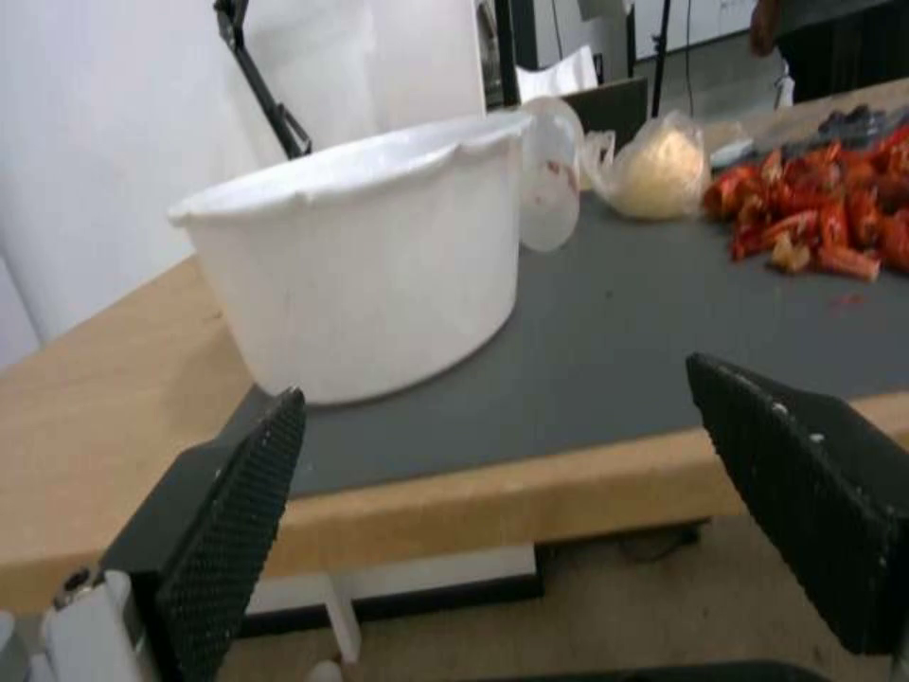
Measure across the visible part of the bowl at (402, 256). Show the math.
True size ≈ 17.5 cm
Edges: (225, 313), (519, 219)
Size in pixels = √((519 − 225)² + (313 − 219)²) = 309 px
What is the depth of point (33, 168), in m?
0.844
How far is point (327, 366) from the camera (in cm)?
24.8
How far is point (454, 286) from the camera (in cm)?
24.6
